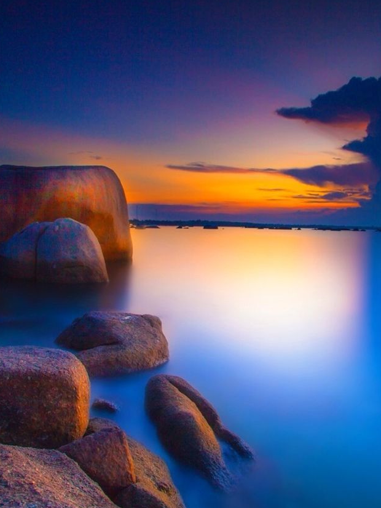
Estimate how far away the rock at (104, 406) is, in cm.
453.1
